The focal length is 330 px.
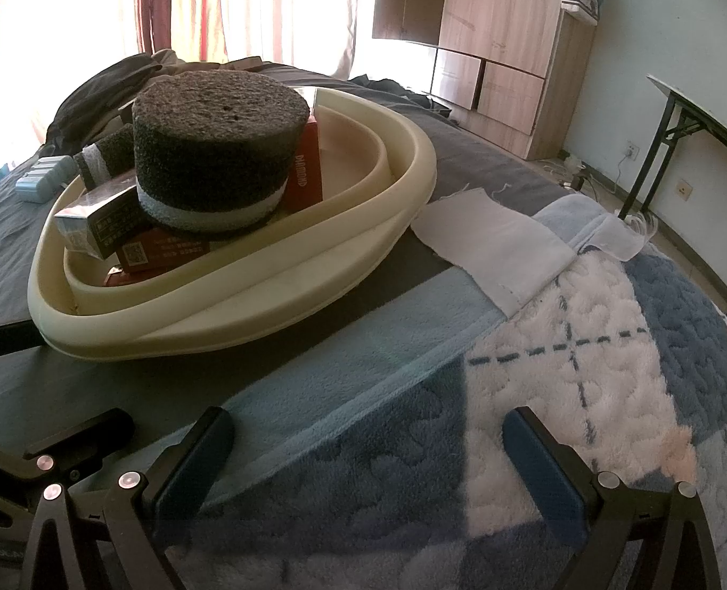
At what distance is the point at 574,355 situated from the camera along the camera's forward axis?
0.303 ft

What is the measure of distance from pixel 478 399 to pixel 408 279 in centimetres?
5.0

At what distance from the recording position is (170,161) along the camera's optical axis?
0.271 feet

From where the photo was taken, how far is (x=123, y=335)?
3.29 inches

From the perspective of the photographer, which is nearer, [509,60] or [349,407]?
[349,407]

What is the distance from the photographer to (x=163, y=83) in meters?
0.094

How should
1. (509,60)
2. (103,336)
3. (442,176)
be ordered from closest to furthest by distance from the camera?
1. (103,336)
2. (442,176)
3. (509,60)

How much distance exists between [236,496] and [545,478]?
0.270ft

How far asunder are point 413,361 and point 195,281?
7.2 cm

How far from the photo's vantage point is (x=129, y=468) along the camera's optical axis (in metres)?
0.080

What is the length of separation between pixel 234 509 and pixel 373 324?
0.236 ft

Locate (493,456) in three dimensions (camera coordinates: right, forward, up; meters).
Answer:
(0.035, 0.077, -0.043)

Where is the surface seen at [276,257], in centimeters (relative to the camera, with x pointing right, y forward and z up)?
(-2.7, 10.1, 1.2)

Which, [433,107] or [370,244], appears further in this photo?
[433,107]

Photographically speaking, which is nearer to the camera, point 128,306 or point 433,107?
point 128,306

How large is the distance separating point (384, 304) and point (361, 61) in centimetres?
194.8

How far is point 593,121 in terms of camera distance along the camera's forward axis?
1141mm

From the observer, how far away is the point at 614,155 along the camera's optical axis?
1126 millimetres

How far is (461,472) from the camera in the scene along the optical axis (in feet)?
0.245

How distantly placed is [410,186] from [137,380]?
13.2 cm

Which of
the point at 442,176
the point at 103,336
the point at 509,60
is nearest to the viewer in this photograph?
the point at 103,336

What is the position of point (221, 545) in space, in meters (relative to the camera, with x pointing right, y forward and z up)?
(-0.039, 0.064, -0.067)

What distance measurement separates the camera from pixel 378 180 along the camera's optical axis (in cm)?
12.8
